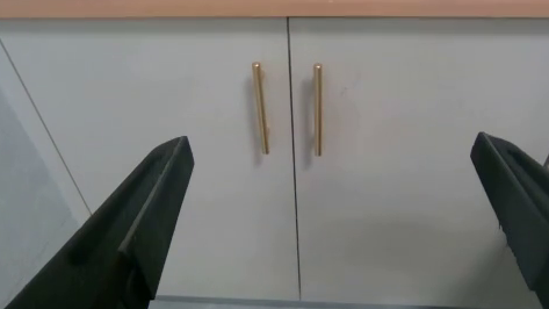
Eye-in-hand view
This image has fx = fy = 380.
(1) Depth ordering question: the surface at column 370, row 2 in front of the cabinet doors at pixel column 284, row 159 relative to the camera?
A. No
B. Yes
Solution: B
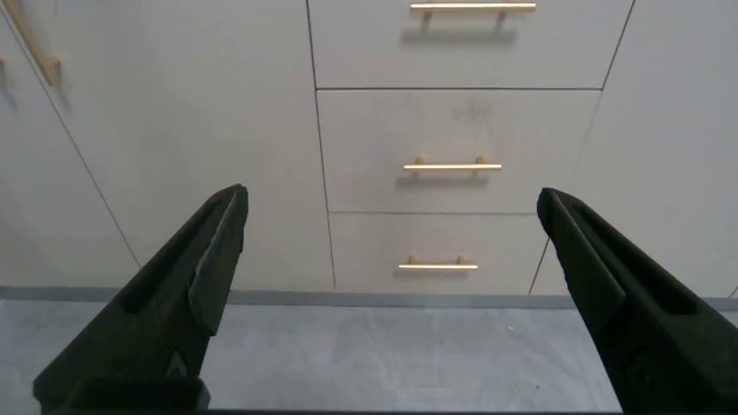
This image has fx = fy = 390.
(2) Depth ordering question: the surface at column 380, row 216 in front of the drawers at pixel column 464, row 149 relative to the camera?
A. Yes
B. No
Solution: B
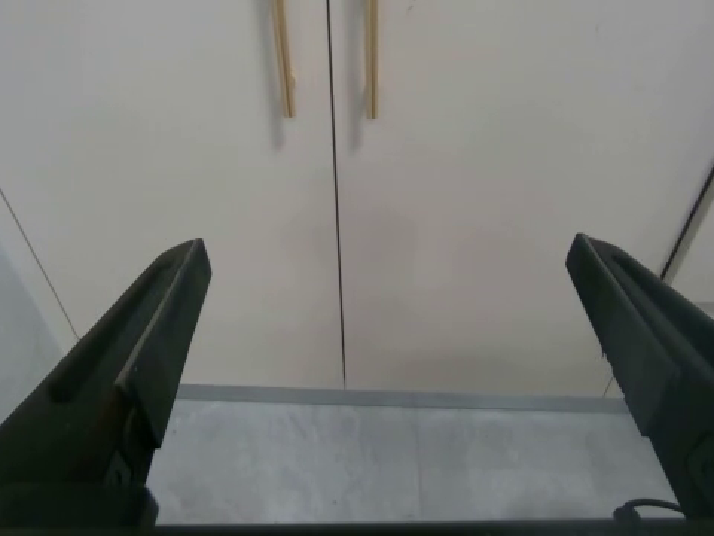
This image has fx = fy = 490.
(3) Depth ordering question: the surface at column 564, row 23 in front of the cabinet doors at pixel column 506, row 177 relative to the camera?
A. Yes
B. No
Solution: A
